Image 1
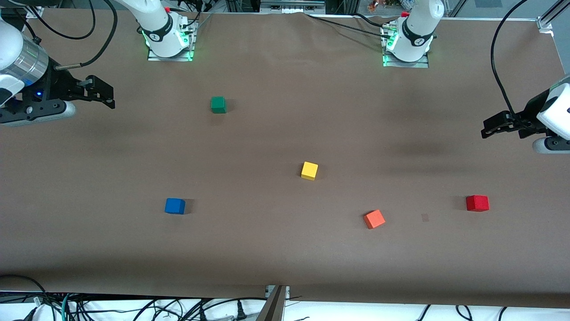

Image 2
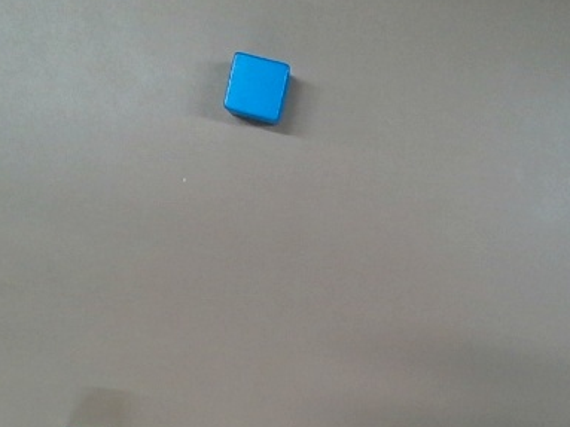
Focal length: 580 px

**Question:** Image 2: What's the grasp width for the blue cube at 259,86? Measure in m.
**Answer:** about 0.052 m

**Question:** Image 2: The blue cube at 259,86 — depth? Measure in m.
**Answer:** about 0.508 m

